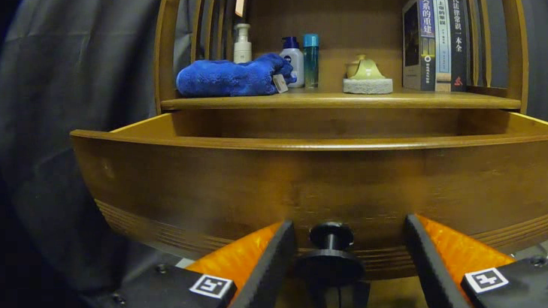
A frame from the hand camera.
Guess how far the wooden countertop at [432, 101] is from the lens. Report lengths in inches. 9.9 in, roughly.
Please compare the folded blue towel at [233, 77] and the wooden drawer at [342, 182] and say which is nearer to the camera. The wooden drawer is the nearer one.
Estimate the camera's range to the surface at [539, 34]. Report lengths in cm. Somewhere near 47.8 cm.
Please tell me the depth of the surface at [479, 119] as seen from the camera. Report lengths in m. Its depth is about 0.300 m.
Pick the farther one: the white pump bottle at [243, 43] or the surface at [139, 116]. The surface at [139, 116].
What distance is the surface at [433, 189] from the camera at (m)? 0.127 m from the camera.
